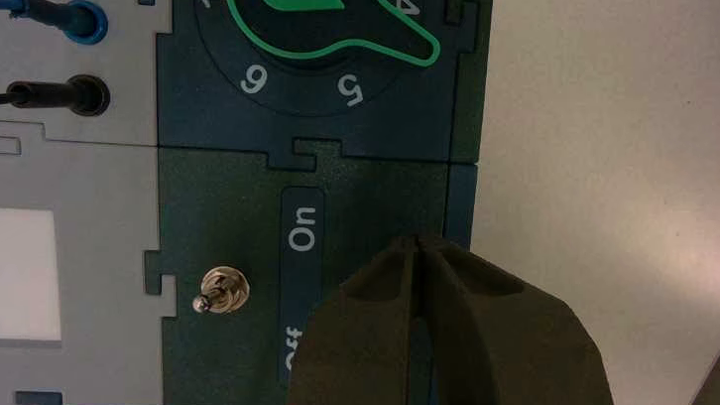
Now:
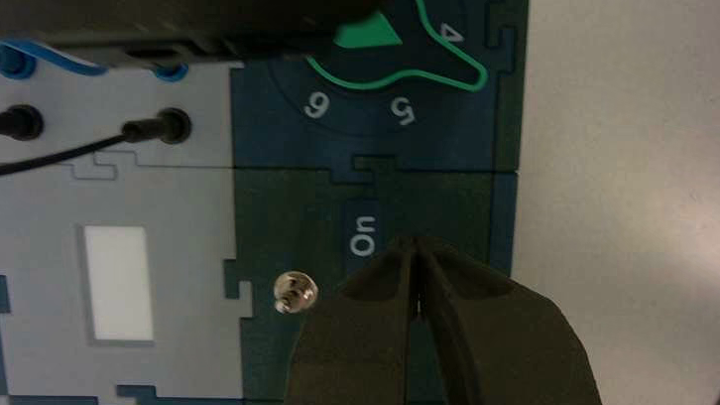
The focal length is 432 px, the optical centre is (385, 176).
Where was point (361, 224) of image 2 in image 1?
[301, 216]
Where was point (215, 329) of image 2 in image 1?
[133, 329]
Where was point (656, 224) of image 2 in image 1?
[628, 230]
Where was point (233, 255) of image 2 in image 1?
[156, 246]
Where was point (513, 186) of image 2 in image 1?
[471, 179]
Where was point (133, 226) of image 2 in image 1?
[39, 210]
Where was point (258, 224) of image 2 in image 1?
[184, 212]
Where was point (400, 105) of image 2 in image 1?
[347, 84]
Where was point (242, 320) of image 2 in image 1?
[164, 319]
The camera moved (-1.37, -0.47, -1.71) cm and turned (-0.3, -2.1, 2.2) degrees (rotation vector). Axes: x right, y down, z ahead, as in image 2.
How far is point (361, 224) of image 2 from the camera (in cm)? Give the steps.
Match in image 1: (301, 216)
Lens distortion: small
Without the rotation = (301, 216) rotated by (0.3, 2.1, -2.2) degrees = (319, 216)
Parallax in x = 319 - 361 = -42 px
Pixels from centre = 319 - 385 = -66 px
Depth = (focal length · move right - pixels from centre · move ahead) / parallax = (432 · (-1.37) - (-66) · (-1.71)) / (-42) = (-591.84 - 112.86) / (-42) = -704.7 / (-42) = 16.8 cm
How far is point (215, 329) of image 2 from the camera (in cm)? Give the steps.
Match in image 1: (133, 329)
Lens distortion: small
Without the rotation = (133, 329) rotated by (0.3, 2.1, -2.2) degrees = (160, 332)
Parallax in x = 160 - 215 = -55 px
Pixels from centre = 160 - 385 = -225 px
Depth = (focal length · move right - pixels from centre · move ahead) / parallax = (432 · (-1.37) - (-225) · (-1.71)) / (-55) = (-591.84 - 384.75) / (-55) = -976.59 / (-55) = 17.8 cm
